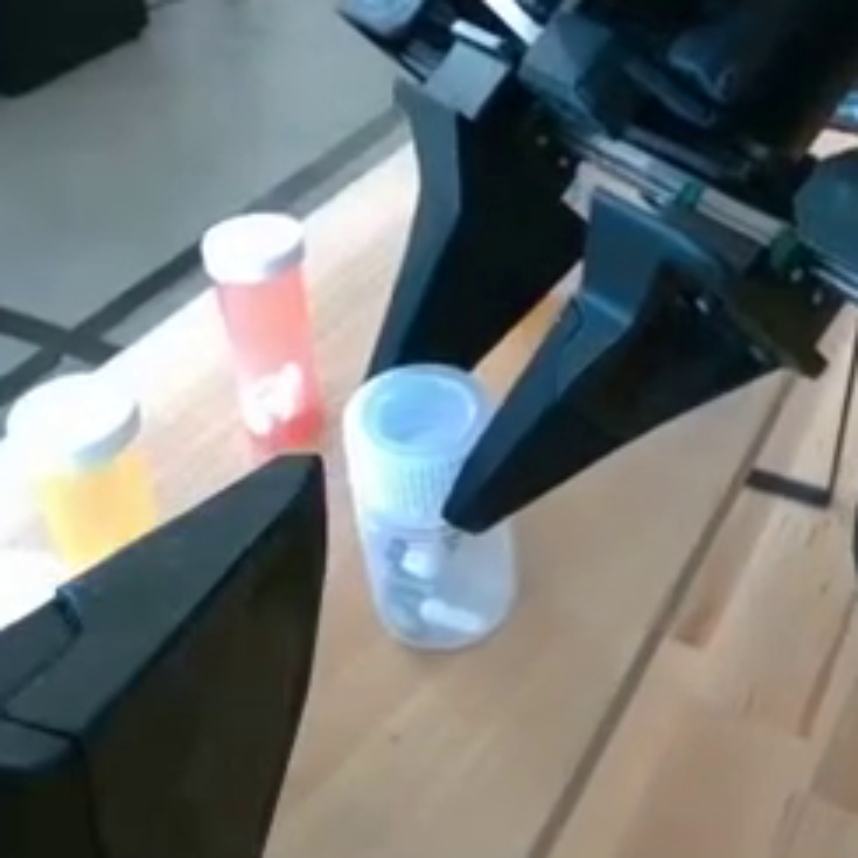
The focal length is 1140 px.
Q: I'm wondering whether the white cap at pixel x=414, y=418 is less wide than 43 mm. Answer in JSON.
A: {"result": true}
Q: Which one is more in the foreground, the white bottle at pixel x=439, y=572 or the orange bottle at pixel x=250, y=243? Answer in JSON.
A: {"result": "white bottle"}
